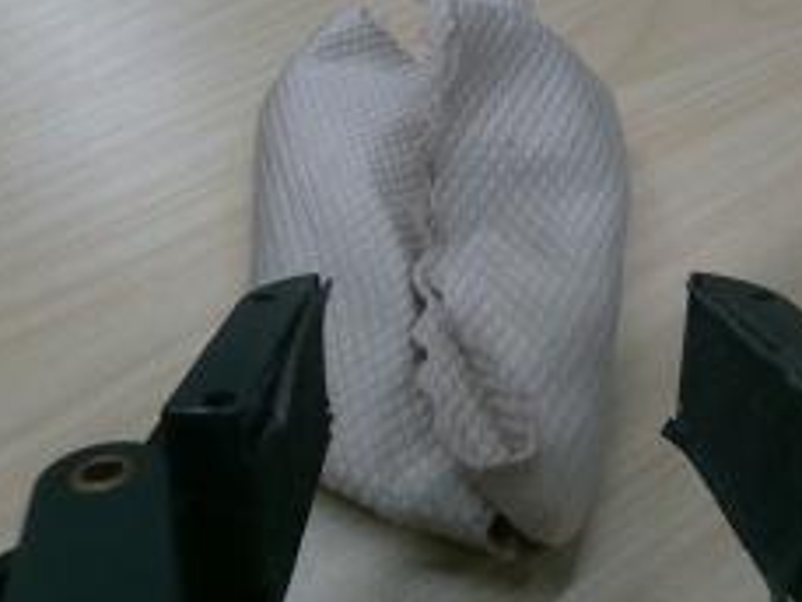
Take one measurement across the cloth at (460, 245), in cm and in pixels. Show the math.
Physical span ≈ 8.2 cm
Edge pixels: (252, 229), (622, 258)
Span in pixels = sqrt((622 - 252)^2 + (258 - 229)^2) = 371 px
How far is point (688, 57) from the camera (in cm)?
22.2
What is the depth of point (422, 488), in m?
0.131
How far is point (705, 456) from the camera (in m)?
0.094
